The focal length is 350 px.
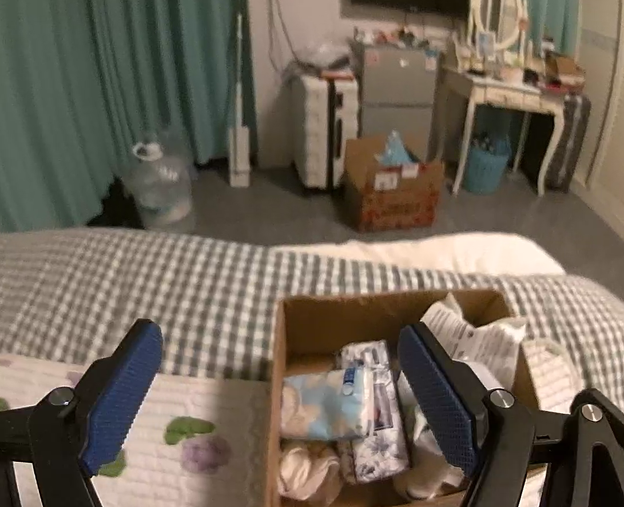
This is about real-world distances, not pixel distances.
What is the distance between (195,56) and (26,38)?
39.62 inches

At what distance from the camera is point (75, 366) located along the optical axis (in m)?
0.32

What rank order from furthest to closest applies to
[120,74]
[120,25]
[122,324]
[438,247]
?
[120,74] > [120,25] > [438,247] > [122,324]

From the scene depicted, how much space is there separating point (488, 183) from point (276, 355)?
79.69 inches

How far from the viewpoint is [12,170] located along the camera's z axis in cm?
94.3

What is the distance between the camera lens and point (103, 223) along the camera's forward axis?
5.363 feet

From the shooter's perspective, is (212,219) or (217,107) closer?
(212,219)

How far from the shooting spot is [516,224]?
174.4 centimetres

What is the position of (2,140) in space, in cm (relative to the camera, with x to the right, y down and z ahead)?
(-111.9, -39.7, 86.5)

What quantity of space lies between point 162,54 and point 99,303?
5.977 ft

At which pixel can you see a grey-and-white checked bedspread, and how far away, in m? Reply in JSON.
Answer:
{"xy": [109, 282], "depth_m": 0.418}

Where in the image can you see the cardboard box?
[278,419]

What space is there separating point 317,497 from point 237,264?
30.5cm

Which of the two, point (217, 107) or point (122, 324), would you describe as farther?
point (217, 107)

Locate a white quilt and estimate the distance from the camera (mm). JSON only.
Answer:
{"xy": [178, 476], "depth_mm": 265}

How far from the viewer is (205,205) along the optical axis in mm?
1833

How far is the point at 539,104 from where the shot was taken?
1.60 metres

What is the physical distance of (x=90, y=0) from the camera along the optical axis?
1.27 meters

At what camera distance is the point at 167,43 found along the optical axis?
63.82 inches

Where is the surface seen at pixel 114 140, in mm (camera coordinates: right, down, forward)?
(-1211, -694, 1854)
